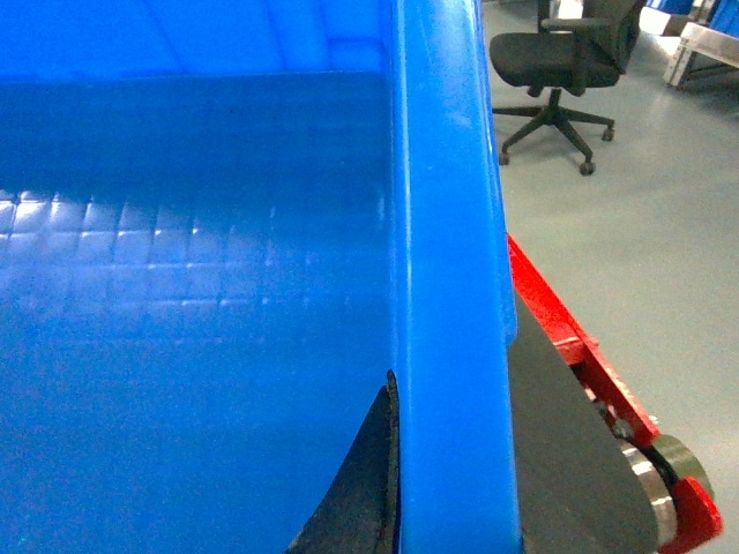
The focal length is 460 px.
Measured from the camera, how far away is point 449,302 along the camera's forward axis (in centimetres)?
6.9

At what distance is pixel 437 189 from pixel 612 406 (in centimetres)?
42.9

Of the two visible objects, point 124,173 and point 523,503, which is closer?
point 523,503

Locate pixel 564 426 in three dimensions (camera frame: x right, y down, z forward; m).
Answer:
(0.153, 0.115, 0.377)

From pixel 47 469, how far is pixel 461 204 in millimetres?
238

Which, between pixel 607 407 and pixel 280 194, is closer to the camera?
pixel 280 194

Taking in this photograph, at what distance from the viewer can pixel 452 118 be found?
0.08 m

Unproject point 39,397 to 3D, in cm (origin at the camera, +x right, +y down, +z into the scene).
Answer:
(-16.6, 5.5, 22.5)

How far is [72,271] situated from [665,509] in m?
0.44

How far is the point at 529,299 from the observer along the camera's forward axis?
1.537 feet

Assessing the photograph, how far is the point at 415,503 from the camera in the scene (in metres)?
0.06

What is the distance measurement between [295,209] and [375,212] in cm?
4.4

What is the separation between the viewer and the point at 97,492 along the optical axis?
8.18 inches

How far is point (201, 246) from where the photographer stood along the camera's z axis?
0.25m

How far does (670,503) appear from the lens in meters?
0.36

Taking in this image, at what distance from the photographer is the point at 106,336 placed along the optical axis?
0.765 feet

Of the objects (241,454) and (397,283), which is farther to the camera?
(241,454)

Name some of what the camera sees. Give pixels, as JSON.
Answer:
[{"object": "black office chair", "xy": [560, 69]}]
